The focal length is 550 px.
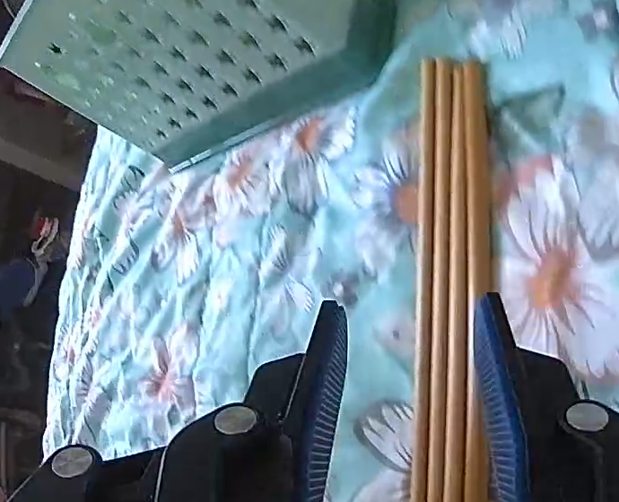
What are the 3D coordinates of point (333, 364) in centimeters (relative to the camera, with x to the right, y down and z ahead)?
(0.4, 2.2, 10.4)

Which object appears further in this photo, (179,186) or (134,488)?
(179,186)

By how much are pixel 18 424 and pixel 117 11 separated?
1777 millimetres

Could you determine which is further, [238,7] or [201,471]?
[238,7]

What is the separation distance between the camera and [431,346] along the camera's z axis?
173mm

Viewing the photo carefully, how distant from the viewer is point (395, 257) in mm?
195

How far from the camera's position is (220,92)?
271 mm

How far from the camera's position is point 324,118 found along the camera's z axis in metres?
0.241

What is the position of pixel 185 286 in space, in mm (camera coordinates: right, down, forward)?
(-70, 21, 307)

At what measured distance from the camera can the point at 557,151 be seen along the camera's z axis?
0.154 meters

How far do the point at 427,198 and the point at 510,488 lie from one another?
0.417 feet

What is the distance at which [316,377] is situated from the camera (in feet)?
0.315

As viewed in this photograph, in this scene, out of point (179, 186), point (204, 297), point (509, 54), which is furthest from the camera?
point (179, 186)

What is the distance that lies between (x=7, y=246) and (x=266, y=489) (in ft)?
5.758

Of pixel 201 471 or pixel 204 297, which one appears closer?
pixel 201 471

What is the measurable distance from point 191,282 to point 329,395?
0.702 feet

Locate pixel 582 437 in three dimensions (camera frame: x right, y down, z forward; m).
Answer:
(0.038, 0.028, 0.070)

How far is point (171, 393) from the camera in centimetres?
29.1

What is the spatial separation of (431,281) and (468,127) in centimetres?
5.5

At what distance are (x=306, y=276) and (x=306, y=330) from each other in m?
0.022

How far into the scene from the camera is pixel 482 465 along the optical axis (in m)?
0.150

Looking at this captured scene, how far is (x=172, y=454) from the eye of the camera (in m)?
0.076

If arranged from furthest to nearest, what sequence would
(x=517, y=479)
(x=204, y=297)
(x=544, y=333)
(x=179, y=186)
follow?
(x=179, y=186)
(x=204, y=297)
(x=544, y=333)
(x=517, y=479)
